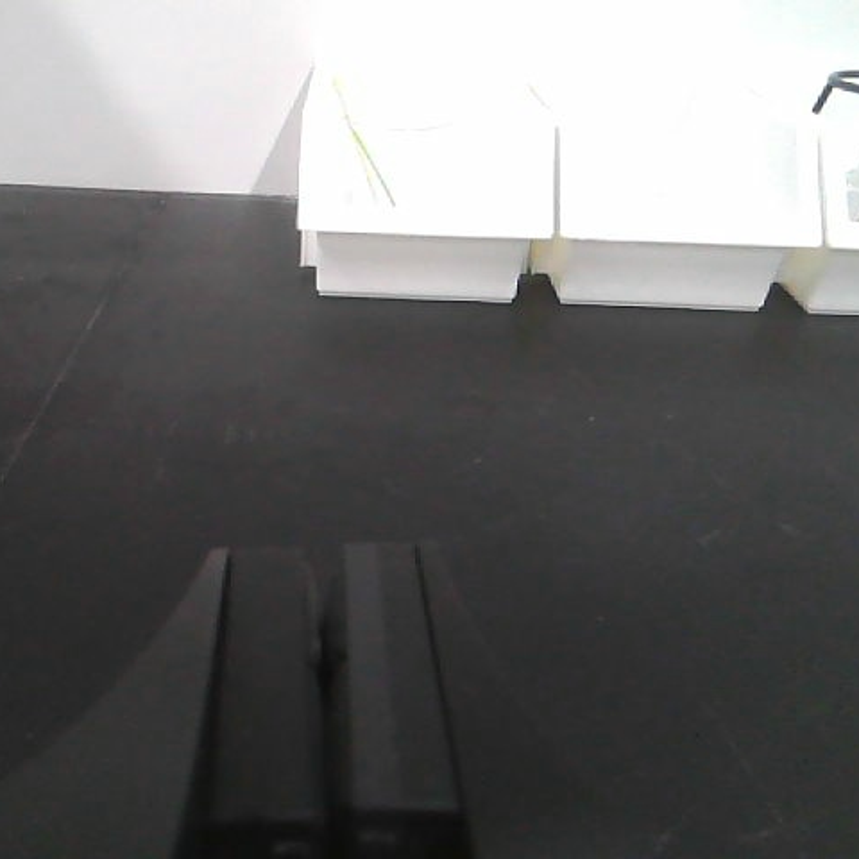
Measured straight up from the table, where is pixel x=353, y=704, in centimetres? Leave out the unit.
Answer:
17.5
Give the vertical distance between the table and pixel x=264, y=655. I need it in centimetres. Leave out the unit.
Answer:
17.1
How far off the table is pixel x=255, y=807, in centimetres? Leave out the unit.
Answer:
17.5
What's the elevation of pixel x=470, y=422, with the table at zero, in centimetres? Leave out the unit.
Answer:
0.0
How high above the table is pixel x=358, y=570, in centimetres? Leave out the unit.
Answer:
17.0
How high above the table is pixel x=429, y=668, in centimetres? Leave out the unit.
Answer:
17.3
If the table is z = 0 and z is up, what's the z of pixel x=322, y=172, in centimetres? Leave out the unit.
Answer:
8.2
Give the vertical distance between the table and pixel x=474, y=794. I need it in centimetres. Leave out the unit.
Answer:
17.8
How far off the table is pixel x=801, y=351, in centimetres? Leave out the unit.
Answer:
0.0
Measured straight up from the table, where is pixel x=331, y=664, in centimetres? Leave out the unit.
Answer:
17.1
